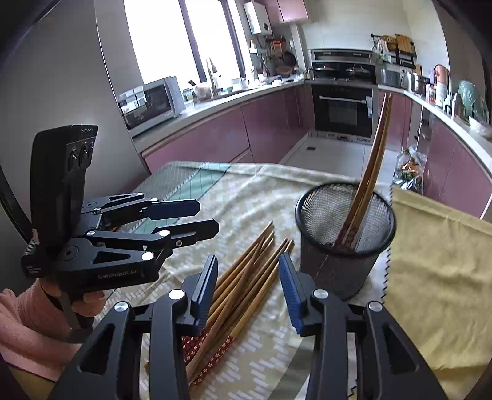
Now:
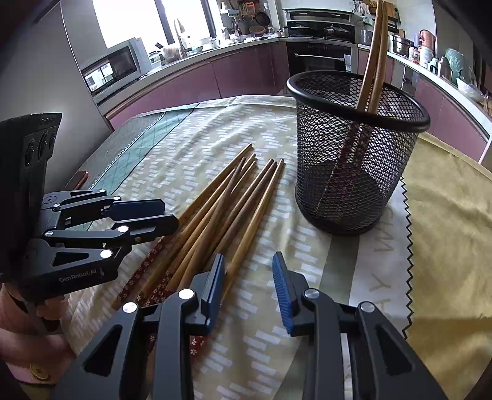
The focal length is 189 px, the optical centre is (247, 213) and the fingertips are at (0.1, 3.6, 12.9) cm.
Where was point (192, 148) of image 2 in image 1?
[224, 217]
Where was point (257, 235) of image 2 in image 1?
[267, 296]
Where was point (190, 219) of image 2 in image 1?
[222, 282]
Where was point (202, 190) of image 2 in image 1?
[232, 260]
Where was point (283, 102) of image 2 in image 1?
[302, 176]
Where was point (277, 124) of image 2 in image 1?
[294, 201]
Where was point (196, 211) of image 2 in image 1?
[227, 277]
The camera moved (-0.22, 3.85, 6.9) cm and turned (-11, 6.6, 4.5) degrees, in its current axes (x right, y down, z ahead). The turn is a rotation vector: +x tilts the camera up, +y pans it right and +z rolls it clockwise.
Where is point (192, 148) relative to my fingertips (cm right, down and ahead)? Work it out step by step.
In image 1: (224, 217)
Lens distortion: too large to triangulate
Depth ≈ 24.0 cm
Right of the camera ≈ -7.5 cm
Down from the camera ≈ -8.8 cm
From the fingertips = (right, down, depth) - fingertips = (-7.5, -8.8, 24.0) - (0.1, 3.6, 12.9) = (-7.6, -12.4, 11.1) cm
Between the fingers? no
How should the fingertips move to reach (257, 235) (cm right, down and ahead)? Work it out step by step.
In image 1: (267, 296)
Lens distortion: too large to triangulate
Depth ≈ 14.7 cm
Right of the camera = (x - centre x) * depth / focal length = (257 - 247) * 14.7 / 189 = 0.8 cm
Down from the camera = (y - centre y) * depth / focal length = (235 - 213) * 14.7 / 189 = 1.7 cm
From the fingertips = (right, down, depth) - fingertips = (0.8, 1.7, 14.7) - (0.1, 3.6, 12.9) = (0.7, -1.9, 1.8) cm
Between the fingers? no
